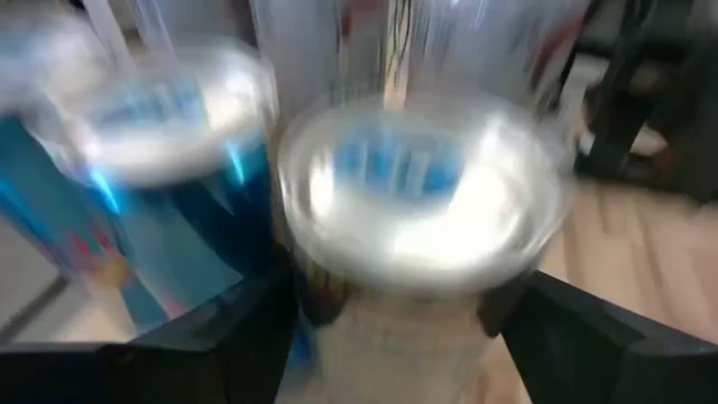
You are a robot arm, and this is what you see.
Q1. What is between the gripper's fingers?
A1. A silver-topped, can-like container

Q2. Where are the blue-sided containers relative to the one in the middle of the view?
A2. To the left of it

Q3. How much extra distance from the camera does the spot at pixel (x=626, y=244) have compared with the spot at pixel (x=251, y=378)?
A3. about 337 mm

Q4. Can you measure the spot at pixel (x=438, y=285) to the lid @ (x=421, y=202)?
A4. about 22 mm

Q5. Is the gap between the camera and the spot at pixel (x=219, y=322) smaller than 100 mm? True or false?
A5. true

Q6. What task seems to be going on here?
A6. The gripper seems to be picking up or placing a can-like container.

